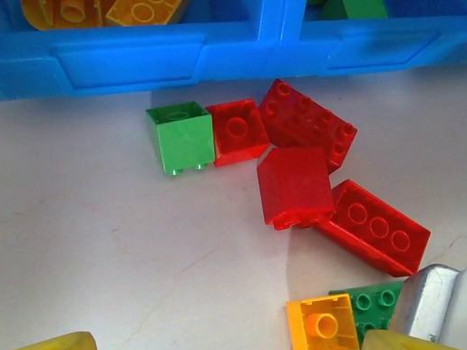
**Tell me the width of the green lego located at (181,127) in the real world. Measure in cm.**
~3.3 cm

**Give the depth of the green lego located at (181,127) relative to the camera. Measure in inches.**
~7.6 in

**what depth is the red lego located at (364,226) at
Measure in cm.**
~21.3 cm

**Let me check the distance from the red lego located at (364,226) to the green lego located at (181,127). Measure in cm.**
~12.2 cm

